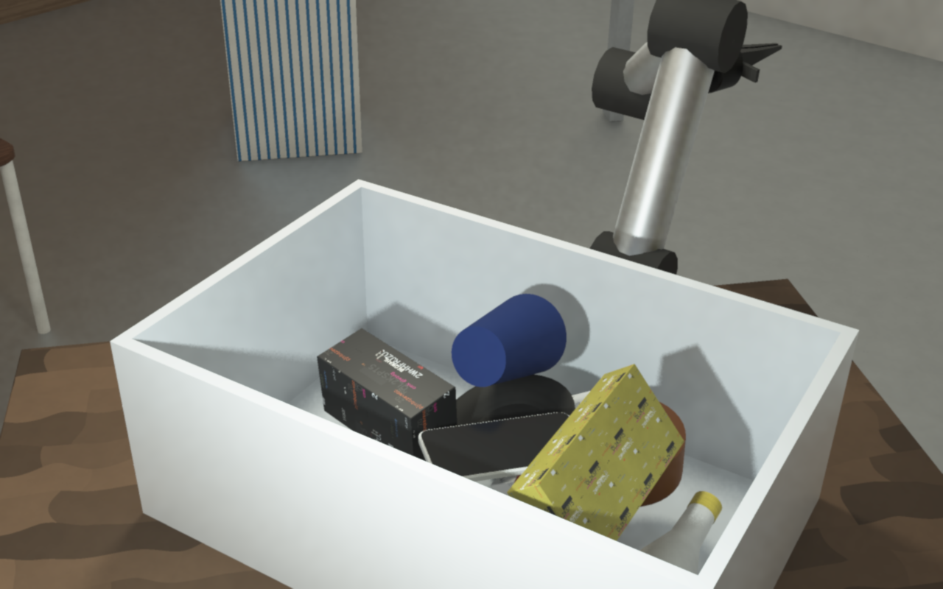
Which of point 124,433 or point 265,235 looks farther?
point 265,235

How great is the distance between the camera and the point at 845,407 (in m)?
1.367

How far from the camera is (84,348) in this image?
144.9 cm

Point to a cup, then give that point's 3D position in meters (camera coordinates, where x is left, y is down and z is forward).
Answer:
[510, 341], at (-0.038, 0.046, 1.109)

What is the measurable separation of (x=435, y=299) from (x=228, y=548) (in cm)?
39.5

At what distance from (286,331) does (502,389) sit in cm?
27.0

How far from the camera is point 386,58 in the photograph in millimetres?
4097

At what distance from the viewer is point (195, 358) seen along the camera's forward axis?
1.179m

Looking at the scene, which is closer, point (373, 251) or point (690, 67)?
point (690, 67)

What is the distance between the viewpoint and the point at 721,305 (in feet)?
3.832

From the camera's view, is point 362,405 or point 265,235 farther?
point 265,235

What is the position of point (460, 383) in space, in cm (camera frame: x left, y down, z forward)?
(1.4, 10.8, 139.3)

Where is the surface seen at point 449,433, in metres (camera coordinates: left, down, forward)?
(0.021, 0.129, 1.063)

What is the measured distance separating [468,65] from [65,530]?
3.084 meters

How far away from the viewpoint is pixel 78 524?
1185 mm

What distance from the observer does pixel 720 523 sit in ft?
3.918

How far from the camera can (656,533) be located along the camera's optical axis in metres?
1.181

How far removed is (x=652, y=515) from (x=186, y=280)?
1.867m
